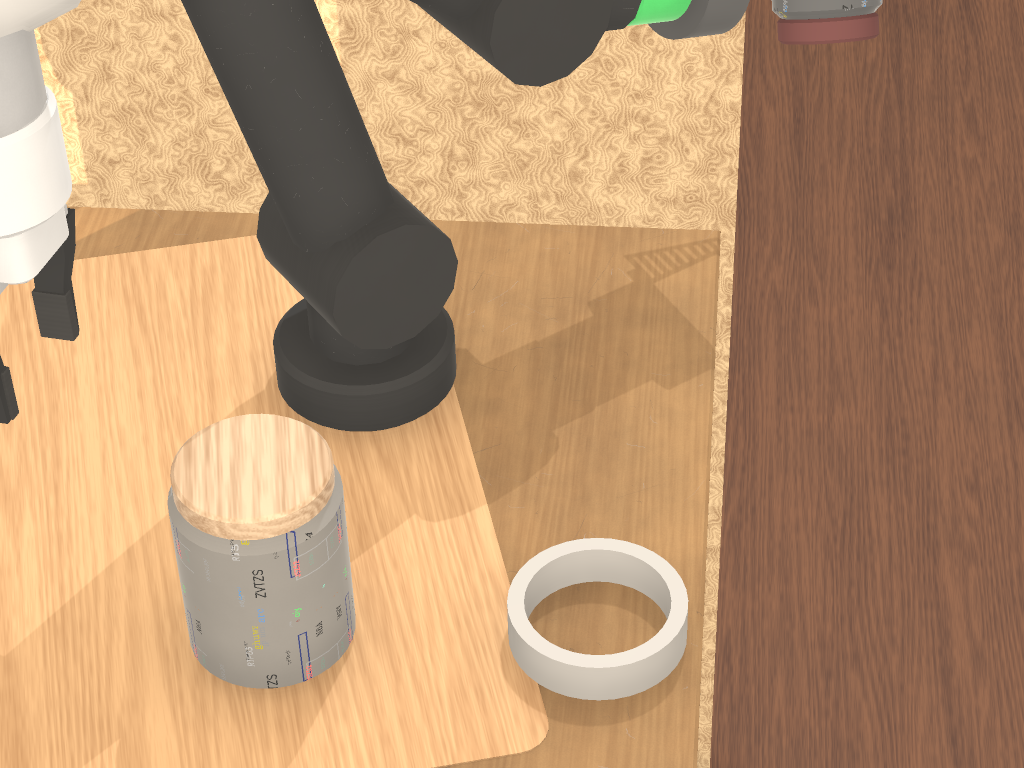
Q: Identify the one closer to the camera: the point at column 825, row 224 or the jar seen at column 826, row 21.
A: the jar seen at column 826, row 21
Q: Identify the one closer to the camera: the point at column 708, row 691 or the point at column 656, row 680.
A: the point at column 656, row 680
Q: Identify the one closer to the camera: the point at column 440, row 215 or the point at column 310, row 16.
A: the point at column 310, row 16
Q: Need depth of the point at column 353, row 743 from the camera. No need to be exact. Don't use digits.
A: four feet
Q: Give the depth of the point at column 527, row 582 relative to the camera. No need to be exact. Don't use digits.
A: four feet
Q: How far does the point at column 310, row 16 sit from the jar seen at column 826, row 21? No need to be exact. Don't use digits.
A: one foot
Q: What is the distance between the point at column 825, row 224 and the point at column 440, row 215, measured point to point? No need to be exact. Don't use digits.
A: three feet
